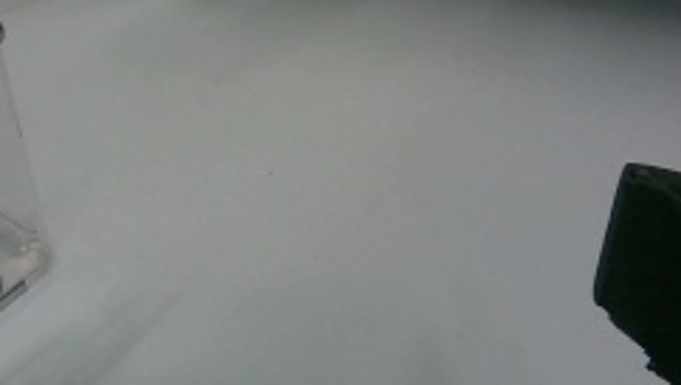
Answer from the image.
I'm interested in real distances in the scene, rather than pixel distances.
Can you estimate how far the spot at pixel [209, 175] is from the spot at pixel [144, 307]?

around 63 mm

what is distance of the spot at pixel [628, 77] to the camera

around 314 mm

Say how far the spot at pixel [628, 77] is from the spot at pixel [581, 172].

around 92 mm

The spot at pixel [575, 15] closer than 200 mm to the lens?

no

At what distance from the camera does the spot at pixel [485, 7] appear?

around 364 mm

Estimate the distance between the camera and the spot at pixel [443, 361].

around 176 mm

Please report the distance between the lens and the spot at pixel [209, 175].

around 221 mm

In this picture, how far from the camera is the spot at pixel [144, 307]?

around 173 mm

